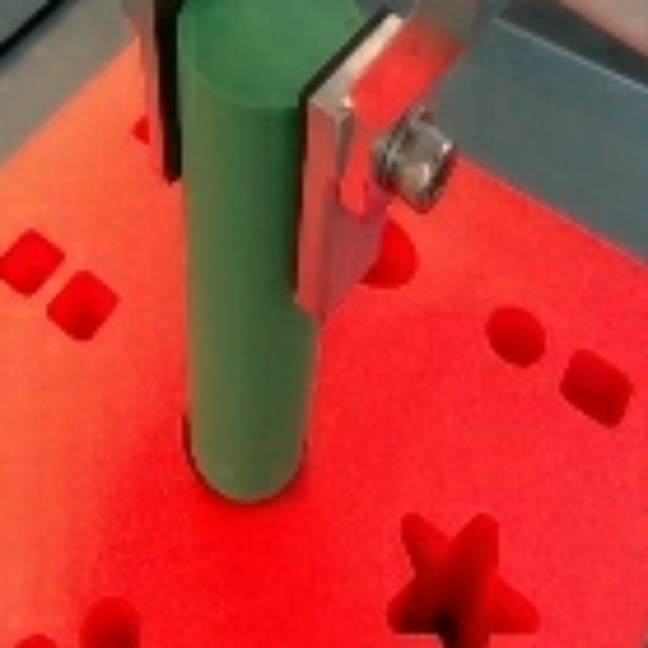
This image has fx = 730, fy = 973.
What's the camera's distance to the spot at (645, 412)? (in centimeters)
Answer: Roughly 22.1 centimeters from the viewpoint.
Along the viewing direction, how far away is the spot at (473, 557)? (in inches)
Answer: Estimated at 8.0 inches.
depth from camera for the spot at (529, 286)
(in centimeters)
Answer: I'd say 24.1 centimeters.
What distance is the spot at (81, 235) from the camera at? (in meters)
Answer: The depth is 0.235 meters.
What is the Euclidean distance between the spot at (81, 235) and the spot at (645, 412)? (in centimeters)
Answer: I'd say 17.7 centimeters.
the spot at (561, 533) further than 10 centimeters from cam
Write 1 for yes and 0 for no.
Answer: 1
